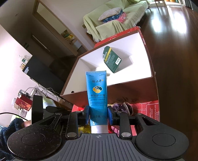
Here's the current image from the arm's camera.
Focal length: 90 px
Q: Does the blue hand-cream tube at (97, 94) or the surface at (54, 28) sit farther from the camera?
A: The surface at (54, 28) is more distant.
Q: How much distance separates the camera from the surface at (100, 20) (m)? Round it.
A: That's 1.56 metres.
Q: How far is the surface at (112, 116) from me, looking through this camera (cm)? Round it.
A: Close to 10 centimetres.
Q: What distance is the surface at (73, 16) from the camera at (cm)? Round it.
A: The depth is 156 centimetres.
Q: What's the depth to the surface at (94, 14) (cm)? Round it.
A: 152 centimetres from the camera.
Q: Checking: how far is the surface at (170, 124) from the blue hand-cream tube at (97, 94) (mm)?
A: That's roughly 908 millimetres.
